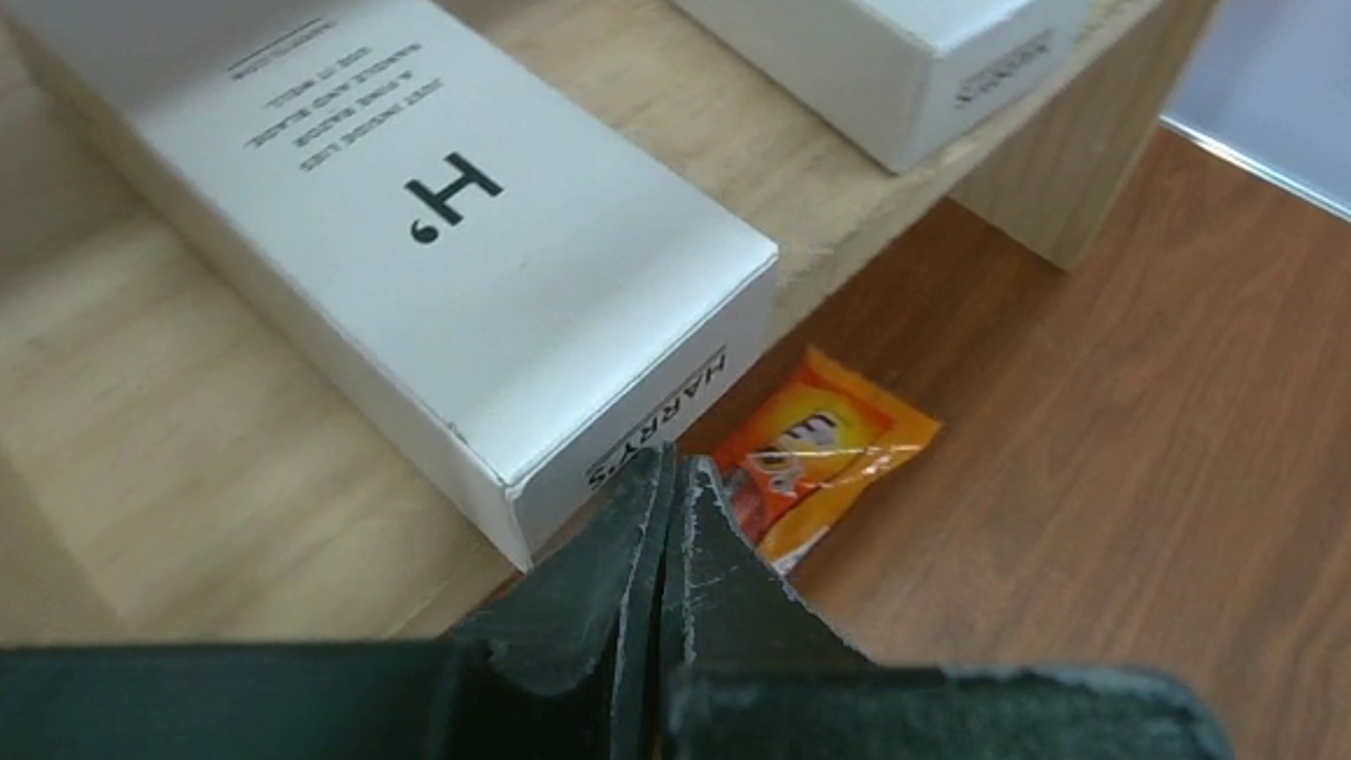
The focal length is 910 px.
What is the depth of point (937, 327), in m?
0.44
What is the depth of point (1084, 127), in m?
0.41
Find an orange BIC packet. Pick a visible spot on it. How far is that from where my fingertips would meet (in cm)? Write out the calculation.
Where the fingertips would meet: at (677, 477), depth ≈ 14.8 cm
Orange BIC packet: at (830, 434), depth ≈ 36.6 cm
Forward = object depth - fingertip depth = 36.6 - 14.8 = 21.8 cm
Right of the fingertips ≈ 4.9 cm
Down from the fingertips ≈ 1.9 cm
Total distance = √(forward² + right² + down²) = √(21.8² + 4.9² + 1.9²) = 22.4 cm
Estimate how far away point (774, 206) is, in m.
0.19
